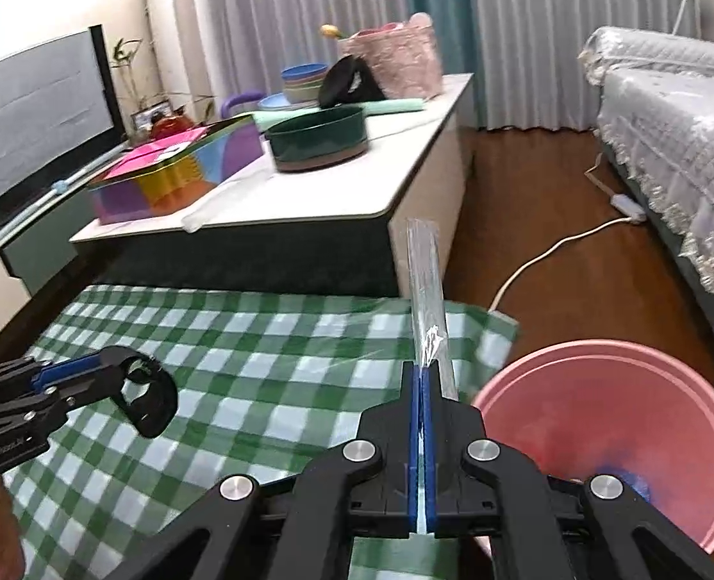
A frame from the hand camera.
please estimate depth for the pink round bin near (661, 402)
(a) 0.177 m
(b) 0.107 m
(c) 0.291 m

(c)

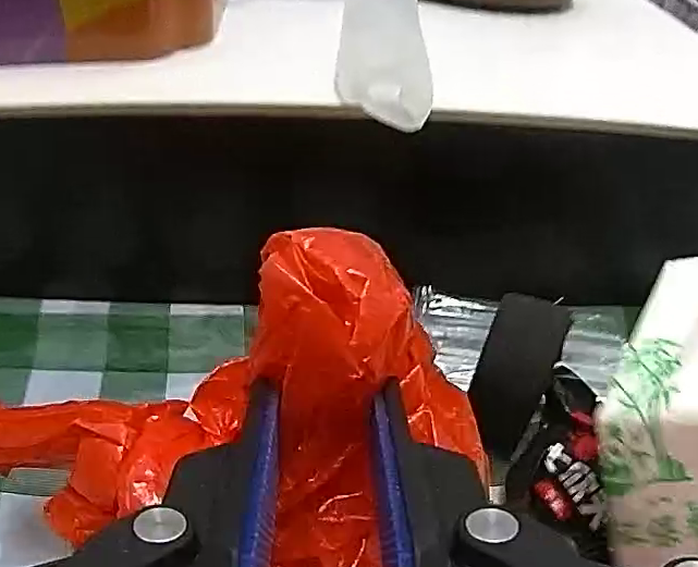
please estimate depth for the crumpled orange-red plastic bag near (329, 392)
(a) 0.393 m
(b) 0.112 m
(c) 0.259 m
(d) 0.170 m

(b)

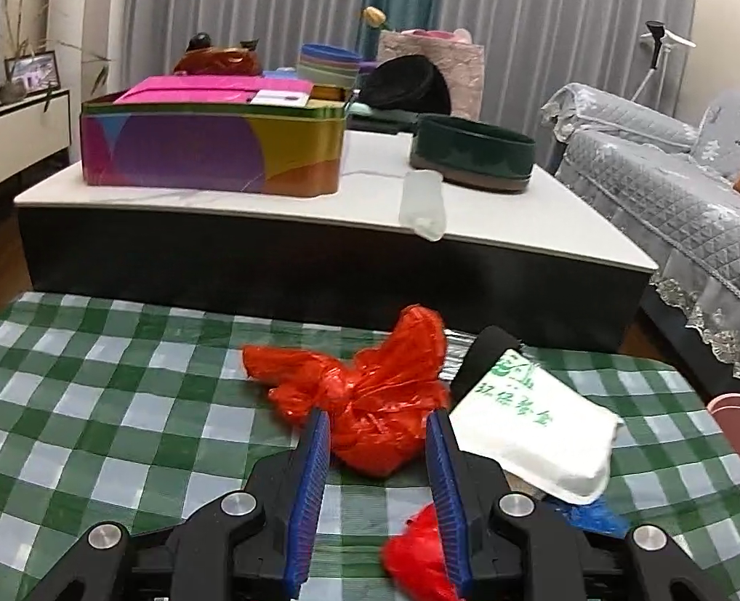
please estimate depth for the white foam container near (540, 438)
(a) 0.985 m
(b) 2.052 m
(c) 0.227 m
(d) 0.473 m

(c)

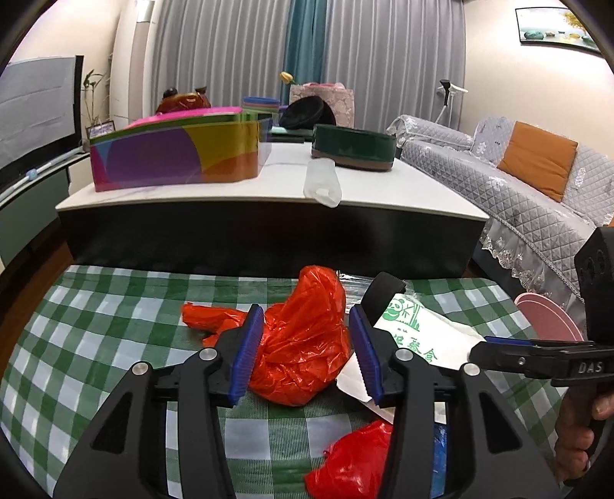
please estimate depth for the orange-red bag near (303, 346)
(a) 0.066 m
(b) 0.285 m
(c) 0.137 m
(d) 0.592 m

(c)

